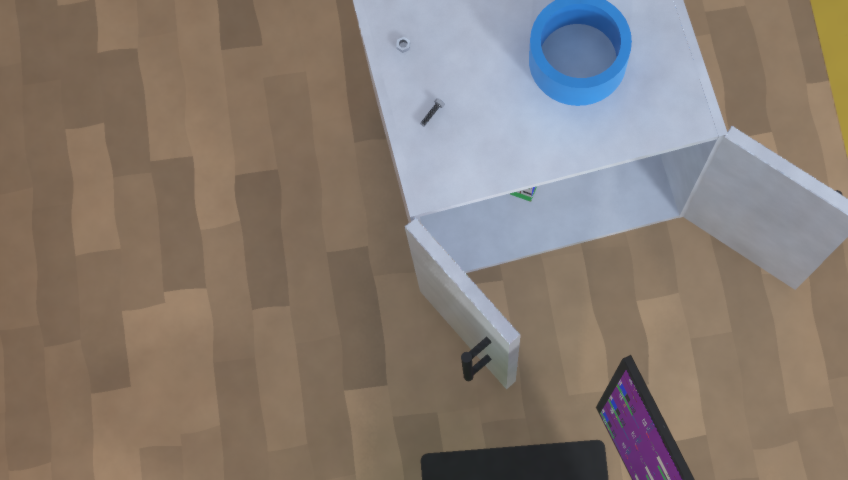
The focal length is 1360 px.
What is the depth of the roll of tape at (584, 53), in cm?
127.8
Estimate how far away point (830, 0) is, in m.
2.386
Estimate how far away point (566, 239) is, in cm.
158.9
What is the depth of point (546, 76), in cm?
129.0
